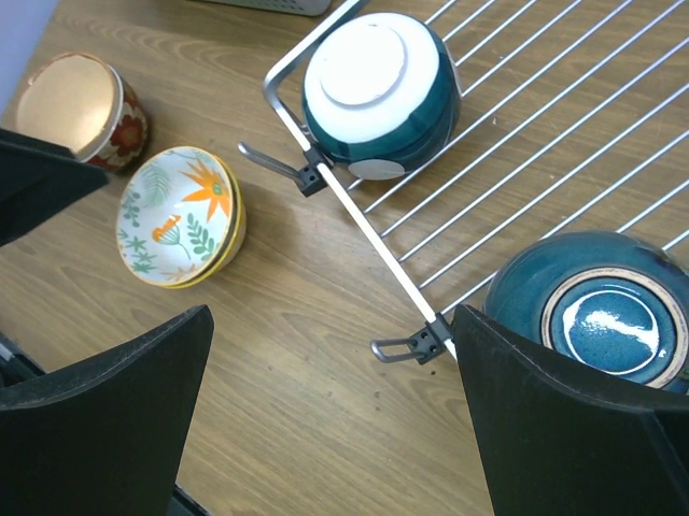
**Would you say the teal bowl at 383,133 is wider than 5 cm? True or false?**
True

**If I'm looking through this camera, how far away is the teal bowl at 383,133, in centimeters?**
Somewhere near 26.9 cm.

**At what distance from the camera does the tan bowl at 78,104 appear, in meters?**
0.408 m.

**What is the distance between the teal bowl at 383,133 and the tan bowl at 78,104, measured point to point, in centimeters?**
roughly 32.7 cm

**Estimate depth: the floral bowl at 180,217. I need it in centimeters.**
It's about 40.3 cm away.

